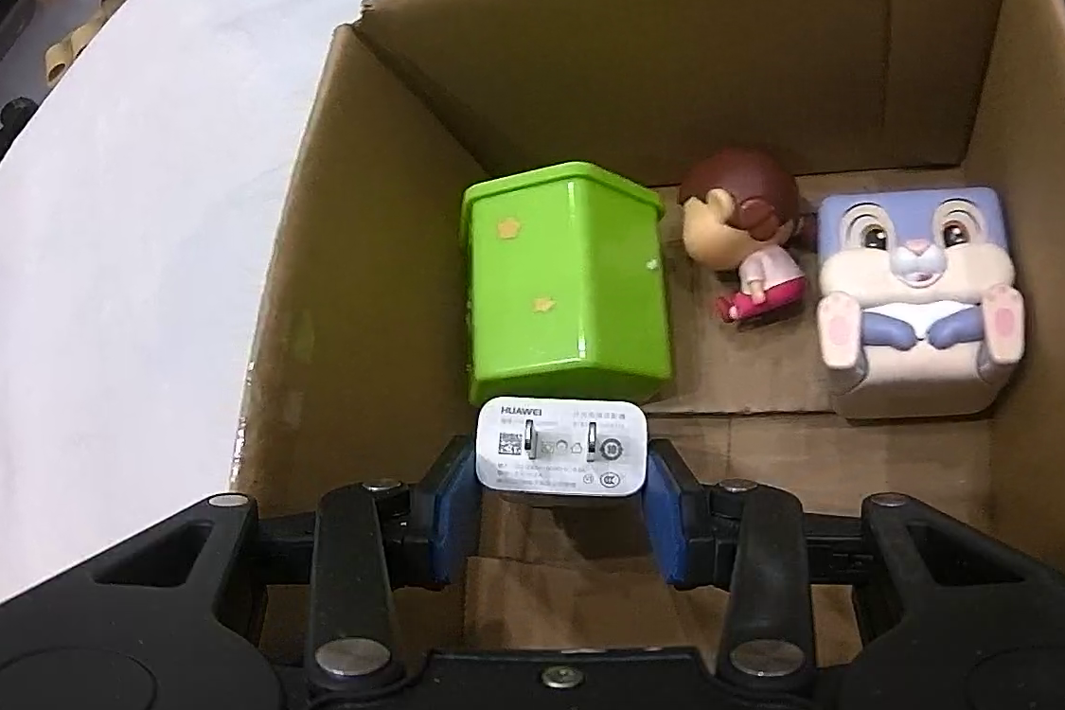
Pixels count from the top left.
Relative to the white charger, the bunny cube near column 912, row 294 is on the right in the image.
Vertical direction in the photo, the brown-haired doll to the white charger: down.
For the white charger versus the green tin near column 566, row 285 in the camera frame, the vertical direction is down.
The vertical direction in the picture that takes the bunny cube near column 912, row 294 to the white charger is down.
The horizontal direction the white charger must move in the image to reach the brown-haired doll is right.
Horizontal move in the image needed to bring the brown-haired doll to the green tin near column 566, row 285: left.
